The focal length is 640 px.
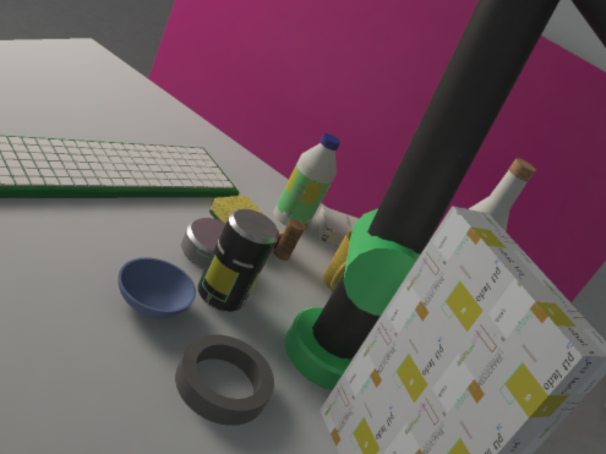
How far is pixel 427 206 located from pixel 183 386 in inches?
12.59

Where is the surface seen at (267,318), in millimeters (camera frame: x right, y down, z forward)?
(-46, 120, 848)

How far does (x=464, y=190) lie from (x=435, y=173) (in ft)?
2.16

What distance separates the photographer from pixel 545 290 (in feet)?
1.78

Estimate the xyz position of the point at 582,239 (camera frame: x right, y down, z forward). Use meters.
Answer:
(0.531, 0.023, 1.204)

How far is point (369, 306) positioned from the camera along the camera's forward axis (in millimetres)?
730

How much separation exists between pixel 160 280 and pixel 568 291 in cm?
82.5

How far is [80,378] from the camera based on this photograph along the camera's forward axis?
0.65m

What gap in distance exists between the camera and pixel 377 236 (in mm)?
715

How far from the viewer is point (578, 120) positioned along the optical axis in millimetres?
1150

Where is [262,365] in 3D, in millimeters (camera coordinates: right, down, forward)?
(-46, 158, 739)

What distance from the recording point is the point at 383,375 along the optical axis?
66.5 cm

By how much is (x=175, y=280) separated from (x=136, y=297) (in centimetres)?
5.6

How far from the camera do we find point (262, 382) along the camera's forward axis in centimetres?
71.8

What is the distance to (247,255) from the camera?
771 millimetres

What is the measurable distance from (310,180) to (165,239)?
251 mm

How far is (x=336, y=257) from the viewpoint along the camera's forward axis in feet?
3.15
